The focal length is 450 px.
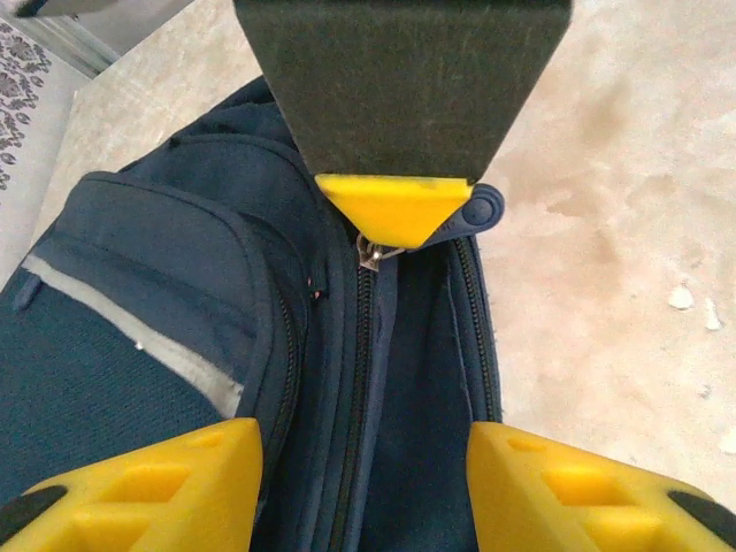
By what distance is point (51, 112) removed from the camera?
1.851 ft

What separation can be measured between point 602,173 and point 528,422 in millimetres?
105

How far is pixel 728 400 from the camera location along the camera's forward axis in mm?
139

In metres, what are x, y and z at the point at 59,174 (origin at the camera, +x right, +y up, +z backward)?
(-0.351, 0.123, -0.521)

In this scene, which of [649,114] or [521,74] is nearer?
[521,74]

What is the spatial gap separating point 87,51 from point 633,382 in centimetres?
72.7

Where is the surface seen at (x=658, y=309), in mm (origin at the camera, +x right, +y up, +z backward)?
(105, -11, -157)

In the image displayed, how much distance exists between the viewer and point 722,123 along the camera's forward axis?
166mm

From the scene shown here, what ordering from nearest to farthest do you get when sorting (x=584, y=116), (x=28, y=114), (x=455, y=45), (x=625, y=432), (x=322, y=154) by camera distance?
(x=455, y=45)
(x=322, y=154)
(x=625, y=432)
(x=584, y=116)
(x=28, y=114)

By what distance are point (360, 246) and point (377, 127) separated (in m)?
0.051

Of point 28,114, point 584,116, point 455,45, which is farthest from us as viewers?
point 28,114

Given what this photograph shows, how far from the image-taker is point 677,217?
164 mm

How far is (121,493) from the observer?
6.9 cm

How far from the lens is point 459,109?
0.079 m

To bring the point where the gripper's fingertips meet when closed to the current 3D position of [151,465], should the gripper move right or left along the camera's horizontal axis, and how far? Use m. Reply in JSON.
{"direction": "left", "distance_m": 0.034}

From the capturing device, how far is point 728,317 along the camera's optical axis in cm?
14.6

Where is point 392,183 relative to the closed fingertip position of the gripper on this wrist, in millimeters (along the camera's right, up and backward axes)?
(6, 55, -2)

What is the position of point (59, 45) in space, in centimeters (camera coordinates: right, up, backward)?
(-39.3, 30.6, -58.3)

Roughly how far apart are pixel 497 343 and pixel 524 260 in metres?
0.037

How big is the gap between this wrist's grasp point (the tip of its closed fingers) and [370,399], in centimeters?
2.8

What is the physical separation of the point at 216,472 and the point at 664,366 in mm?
149

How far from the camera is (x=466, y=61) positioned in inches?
2.75

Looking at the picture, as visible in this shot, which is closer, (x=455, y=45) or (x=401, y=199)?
(x=455, y=45)

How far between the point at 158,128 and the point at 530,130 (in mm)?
351

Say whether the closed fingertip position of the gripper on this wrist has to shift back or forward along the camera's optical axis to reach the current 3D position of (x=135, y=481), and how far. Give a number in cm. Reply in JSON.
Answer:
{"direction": "back", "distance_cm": 2.2}

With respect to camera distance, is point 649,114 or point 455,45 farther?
point 649,114

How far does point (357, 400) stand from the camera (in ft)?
0.396
